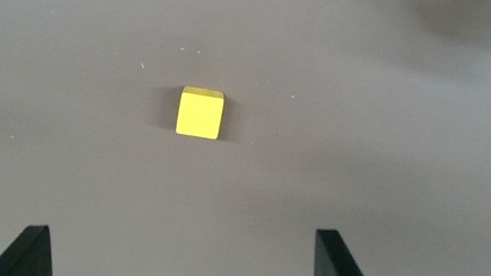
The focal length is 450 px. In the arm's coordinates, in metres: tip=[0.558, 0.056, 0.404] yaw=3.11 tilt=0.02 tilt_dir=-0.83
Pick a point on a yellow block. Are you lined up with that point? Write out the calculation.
Yellow block: at (203, 106)
Spot straight below the gripper: (208, 94)
Gap right in the picture: about -0.007 m
Gap up in the picture: about -0.013 m
Picture right, in the arm's axes = (cos(yaw), sin(yaw)) = (cos(3.11), sin(3.11)) = (-1.000, 0.032)
Picture up, in the arm's axes = (-sin(yaw), cos(yaw)) = (-0.032, -1.000)
Move = gap right * picture right + gap up * picture up = -0.007 * (-1.000, 0.032) + (-0.013) * (-0.032, -1.000) = (0.007, 0.013) m
Target = tip + move = (0.558, 0.056) + (0.007, 0.013) = (0.565, 0.069) m
Length of the move = sqrt(0.007^2 + 0.013^2) = 0.015 m
Lined up (within 0.02 m)? 0.015 < 0.02, so yes
